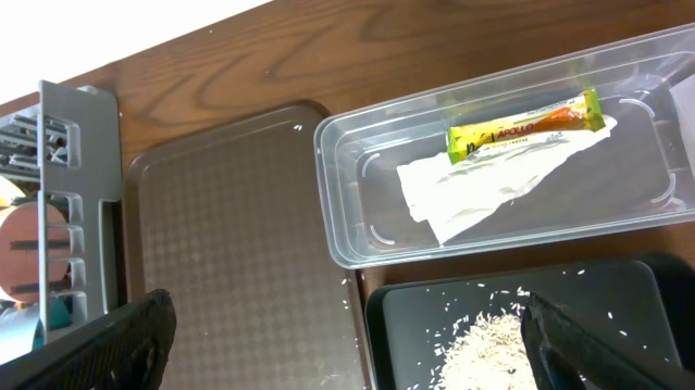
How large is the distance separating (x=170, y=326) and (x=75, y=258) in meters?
0.421

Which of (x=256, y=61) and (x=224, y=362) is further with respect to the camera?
(x=256, y=61)

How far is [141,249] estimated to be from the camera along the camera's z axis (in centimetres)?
46.6

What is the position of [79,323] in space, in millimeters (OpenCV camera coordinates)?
(-310, 149, 403)

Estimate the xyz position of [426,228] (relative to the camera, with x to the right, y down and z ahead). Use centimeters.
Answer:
(8.2, 3.5, 36.7)

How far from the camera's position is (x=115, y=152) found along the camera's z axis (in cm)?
49.3

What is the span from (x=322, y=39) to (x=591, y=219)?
1.160 feet

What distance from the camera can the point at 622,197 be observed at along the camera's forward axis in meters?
0.324

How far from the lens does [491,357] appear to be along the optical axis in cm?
33.6

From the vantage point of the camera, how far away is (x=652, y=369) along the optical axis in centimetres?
6.2

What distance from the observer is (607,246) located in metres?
0.326

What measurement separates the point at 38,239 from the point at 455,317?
49.5 centimetres

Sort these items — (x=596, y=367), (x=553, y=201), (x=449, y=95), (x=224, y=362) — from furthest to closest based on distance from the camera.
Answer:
(x=224, y=362)
(x=553, y=201)
(x=449, y=95)
(x=596, y=367)

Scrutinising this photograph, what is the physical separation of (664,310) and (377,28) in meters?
0.397

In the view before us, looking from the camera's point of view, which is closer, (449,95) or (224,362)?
(449,95)

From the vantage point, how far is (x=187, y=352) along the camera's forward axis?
16.84 inches

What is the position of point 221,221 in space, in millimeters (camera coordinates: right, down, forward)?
(-158, 33, 439)

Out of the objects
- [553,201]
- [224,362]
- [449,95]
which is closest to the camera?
[449,95]

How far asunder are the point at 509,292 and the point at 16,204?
54.7cm

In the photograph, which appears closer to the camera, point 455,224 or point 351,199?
point 455,224

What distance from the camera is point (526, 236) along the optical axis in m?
0.341

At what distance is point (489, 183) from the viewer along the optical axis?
1.118 ft

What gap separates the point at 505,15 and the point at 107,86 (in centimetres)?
55.6
